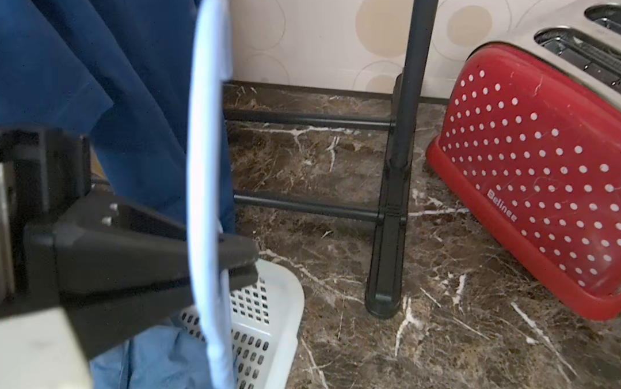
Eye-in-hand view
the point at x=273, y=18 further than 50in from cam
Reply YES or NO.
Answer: NO
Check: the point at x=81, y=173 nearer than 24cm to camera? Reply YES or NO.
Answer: YES
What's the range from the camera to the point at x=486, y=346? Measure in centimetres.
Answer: 43.9cm
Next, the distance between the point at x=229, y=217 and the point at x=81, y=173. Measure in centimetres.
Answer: 39.5cm
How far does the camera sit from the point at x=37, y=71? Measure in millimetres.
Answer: 231mm
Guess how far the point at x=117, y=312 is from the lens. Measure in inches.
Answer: 5.0in
